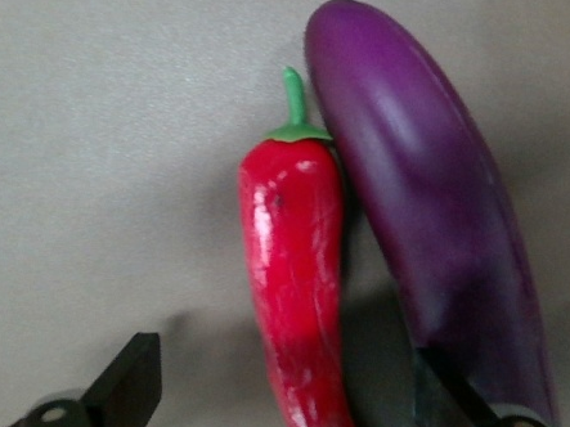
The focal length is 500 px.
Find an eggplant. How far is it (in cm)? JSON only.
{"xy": [412, 149], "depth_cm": 12.4}
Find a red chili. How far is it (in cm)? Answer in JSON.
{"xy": [288, 175], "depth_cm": 13.7}
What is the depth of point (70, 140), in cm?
16.0
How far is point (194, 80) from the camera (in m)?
0.161
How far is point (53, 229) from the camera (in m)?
0.162
